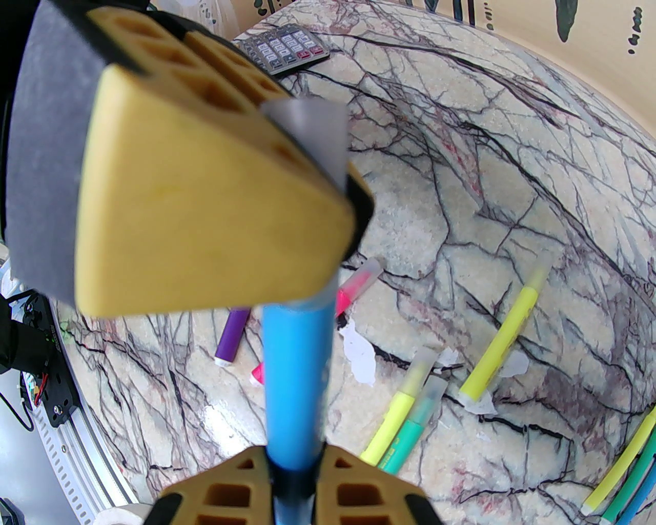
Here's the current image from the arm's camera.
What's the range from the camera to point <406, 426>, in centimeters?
20.3 centimeters or so.
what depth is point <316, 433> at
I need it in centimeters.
Point <316, 433> sits about 7.3 centimeters away.
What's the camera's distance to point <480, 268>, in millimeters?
It's 239 millimeters away.
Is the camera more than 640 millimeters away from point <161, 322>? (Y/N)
N
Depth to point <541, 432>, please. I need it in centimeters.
Estimated at 17.5 centimeters.
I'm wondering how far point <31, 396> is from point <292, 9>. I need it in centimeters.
approx 75.1 centimeters
